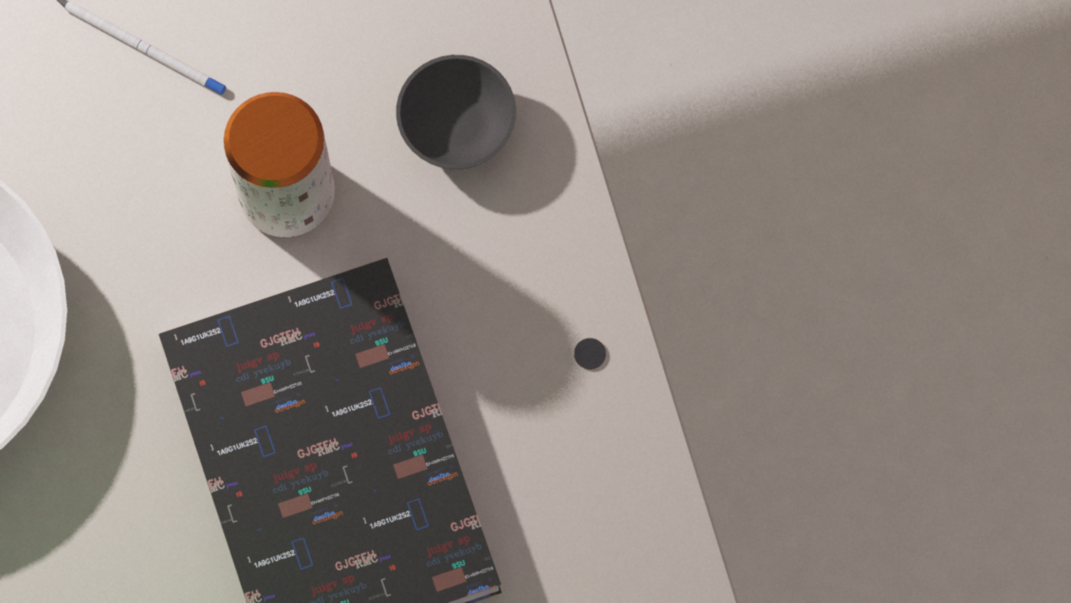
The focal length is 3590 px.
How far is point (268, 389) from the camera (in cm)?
238.7
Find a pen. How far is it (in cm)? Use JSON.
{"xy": [143, 47], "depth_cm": 247.7}
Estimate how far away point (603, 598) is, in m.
2.38
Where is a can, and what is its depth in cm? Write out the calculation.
Location: (279, 164)
Edges: (232, 176), (327, 152)
Span in pixels = sqrt((327 - 232)**2 + (176 - 152)**2) = 98 px
True span ~ 6.4 cm
Distance from the camera = focal length * true span / span in pixels = 3590 * 6.4 / 98 = 234.4 cm
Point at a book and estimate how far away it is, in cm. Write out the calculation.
Location: (330, 448)
Edges: (214, 502), (445, 424)
Span in pixels = sqrt((445 - 214)**2 + (502 - 424)**2) = 244 px
True span ~ 16.1 cm
Distance from the camera = focal length * true span / span in pixels = 3590 * 16.1 / 244 = 236.9 cm
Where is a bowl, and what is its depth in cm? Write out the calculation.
Location: (456, 112)
Edges: (406, 81), (507, 142)
Span in pixels = sqrt((507 - 406)**2 + (142 - 81)**2) = 118 px
True span ~ 8.1 cm
Distance from the camera = focal length * true span / span in pixels = 3590 * 8.1 / 118 = 246.4 cm
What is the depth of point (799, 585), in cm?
322.0
